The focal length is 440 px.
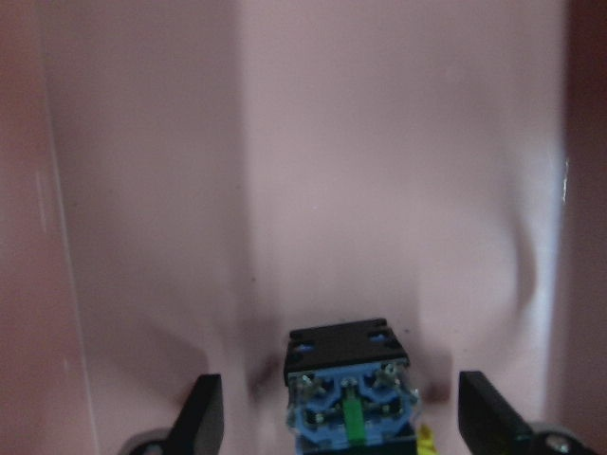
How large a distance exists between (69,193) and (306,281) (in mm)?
79

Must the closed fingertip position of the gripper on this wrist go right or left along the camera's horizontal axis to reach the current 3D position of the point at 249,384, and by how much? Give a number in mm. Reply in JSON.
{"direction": "left", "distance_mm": 31}

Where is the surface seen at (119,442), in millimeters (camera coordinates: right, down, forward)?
(-64, 74, 152)

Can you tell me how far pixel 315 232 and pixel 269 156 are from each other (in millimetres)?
28

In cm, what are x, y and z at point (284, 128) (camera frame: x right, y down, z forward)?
(-0.6, -3.1, 13.6)

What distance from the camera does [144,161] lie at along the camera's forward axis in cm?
13.3

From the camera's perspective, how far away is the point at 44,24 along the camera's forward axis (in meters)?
0.127

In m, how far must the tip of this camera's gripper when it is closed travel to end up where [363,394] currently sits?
0.038

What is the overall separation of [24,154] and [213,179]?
5.3 centimetres

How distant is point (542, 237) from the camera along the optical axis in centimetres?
14.5

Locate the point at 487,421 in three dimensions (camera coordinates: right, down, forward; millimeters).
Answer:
(47, 49, 113)

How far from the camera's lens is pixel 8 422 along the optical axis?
115 millimetres

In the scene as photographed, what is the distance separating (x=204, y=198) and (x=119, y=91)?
0.130 feet

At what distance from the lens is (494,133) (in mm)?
139

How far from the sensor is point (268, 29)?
130 mm

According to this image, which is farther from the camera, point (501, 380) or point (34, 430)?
point (501, 380)

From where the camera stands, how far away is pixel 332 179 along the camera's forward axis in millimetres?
140

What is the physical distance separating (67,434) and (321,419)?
3.28 inches

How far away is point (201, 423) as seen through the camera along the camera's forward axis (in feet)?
0.366

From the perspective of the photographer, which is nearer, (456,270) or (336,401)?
(336,401)

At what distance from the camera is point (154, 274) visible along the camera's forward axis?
0.140 metres

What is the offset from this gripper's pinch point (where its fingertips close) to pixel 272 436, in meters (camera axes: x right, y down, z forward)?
(-0.024, 0.016, -0.005)

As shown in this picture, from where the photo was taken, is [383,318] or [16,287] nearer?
[16,287]

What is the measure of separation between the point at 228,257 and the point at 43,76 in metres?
0.076
